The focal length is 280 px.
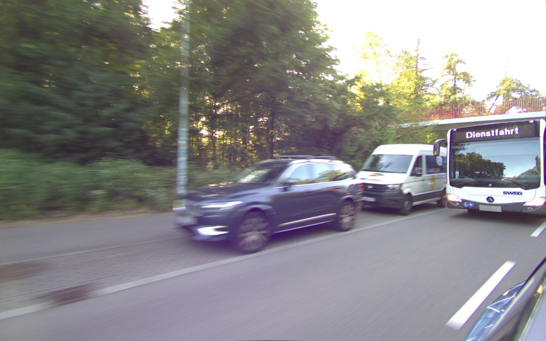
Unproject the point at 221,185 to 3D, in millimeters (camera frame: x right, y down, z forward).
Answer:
(-963, 352, 5660)

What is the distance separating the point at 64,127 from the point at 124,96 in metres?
3.03

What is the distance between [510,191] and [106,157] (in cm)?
1237

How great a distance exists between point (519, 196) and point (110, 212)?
11521 mm

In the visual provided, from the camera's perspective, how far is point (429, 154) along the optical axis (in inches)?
436

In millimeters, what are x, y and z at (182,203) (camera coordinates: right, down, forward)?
(-1716, 695, 5572)

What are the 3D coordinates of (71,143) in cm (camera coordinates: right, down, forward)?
(-564, -66, 804)

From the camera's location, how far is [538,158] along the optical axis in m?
8.66

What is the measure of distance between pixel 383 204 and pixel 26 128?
11010 millimetres

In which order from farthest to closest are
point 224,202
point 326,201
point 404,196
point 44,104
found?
point 404,196, point 44,104, point 326,201, point 224,202

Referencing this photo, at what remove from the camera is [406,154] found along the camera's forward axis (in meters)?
10.5

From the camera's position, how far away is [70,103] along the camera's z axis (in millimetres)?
8216

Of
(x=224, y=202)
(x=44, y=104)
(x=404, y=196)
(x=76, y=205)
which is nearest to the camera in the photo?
(x=224, y=202)

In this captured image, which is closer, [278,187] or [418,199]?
[278,187]

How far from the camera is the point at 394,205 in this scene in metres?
9.38

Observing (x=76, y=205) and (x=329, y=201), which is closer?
(x=329, y=201)

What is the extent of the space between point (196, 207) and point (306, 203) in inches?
92.0

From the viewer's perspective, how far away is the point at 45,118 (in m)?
8.37

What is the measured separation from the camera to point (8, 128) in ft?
24.4

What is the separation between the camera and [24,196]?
21.8 ft

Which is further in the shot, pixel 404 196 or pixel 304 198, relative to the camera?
pixel 404 196

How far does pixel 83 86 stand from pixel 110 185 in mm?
2651

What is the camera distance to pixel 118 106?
26.3ft
